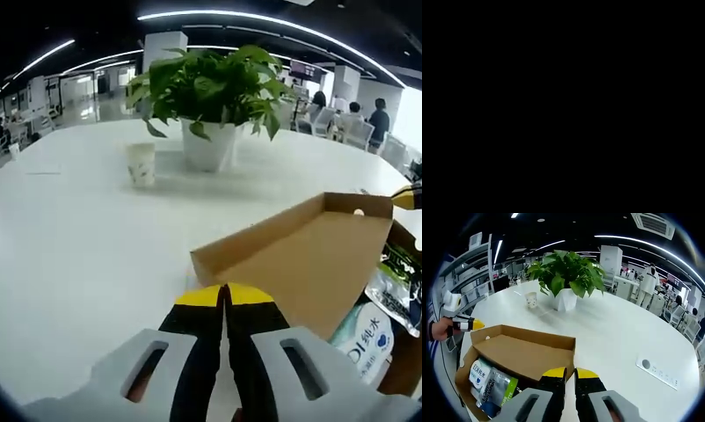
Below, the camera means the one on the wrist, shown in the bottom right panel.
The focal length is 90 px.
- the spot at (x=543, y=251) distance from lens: 4.355 m.
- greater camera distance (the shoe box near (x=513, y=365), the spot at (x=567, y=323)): The spot at (x=567, y=323).
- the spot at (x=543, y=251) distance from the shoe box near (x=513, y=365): 6.655 m.
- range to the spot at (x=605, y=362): 0.246 m.
